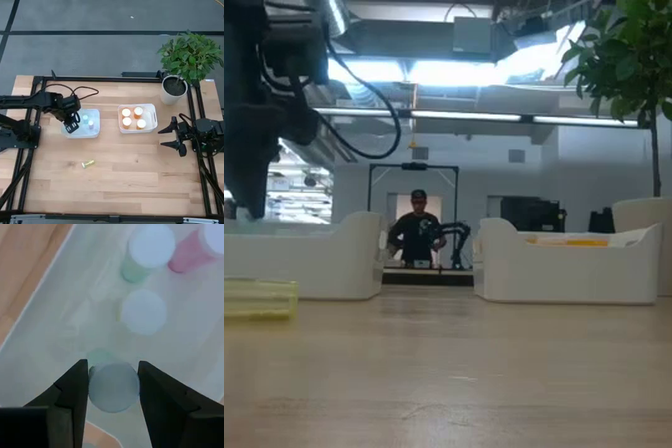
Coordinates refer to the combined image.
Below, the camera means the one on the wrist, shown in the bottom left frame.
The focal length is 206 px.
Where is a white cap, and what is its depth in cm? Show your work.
Position in the image: (113, 390)
Endpoints: (114, 362), (114, 412)
Size in the image = 412 - 362 = 50 px
Actual size ≈ 2.3 cm
Distance from the camera = focal length * actual size / size in the image = 206 * 2.3 / 50 = 9.5 cm
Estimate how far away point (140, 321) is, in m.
0.113
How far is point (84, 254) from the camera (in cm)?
17.4
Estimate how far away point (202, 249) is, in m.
0.116
